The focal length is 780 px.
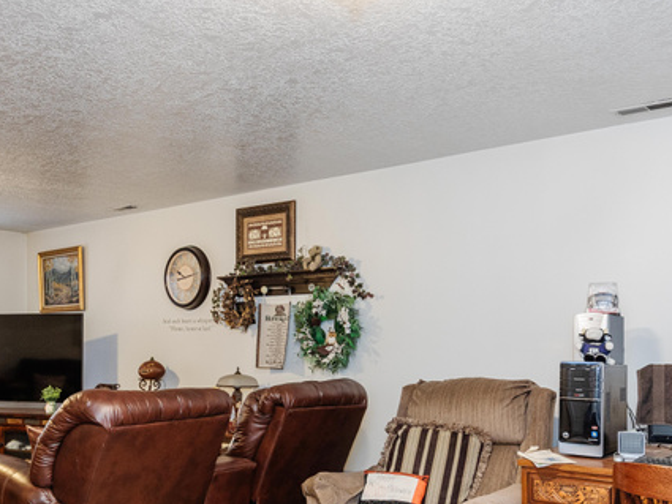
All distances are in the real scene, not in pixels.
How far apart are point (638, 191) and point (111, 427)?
2.96 m

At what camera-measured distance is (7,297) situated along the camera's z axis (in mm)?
8069

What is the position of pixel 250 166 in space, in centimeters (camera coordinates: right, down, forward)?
(-58, -56, 522)

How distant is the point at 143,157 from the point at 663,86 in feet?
9.73

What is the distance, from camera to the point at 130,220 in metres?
7.11

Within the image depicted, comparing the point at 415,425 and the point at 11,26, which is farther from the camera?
the point at 415,425

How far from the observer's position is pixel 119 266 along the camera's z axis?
7.21 metres

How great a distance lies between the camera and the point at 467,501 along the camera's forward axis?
3.63 m

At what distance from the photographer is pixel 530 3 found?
2800mm

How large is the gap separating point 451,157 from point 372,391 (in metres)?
1.63

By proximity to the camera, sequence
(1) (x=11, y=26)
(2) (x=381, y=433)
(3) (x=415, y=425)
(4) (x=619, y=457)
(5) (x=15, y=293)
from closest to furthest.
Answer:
(1) (x=11, y=26) → (4) (x=619, y=457) → (3) (x=415, y=425) → (2) (x=381, y=433) → (5) (x=15, y=293)

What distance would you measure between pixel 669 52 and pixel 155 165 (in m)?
3.15

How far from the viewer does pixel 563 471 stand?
132 inches

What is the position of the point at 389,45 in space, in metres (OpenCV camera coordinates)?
(0.20, -0.81, 3.16)

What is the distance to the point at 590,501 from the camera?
10.8 feet

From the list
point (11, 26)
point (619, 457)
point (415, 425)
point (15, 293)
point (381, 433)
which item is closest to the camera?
point (11, 26)

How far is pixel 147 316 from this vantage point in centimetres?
690

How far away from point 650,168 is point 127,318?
4.71 meters

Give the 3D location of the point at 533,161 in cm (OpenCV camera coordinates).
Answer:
(113, -51, 465)

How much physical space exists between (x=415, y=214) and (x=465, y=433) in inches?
63.9

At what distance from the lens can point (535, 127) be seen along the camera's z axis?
14.4 ft

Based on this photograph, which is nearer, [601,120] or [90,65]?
[90,65]

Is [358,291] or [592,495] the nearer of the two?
[592,495]
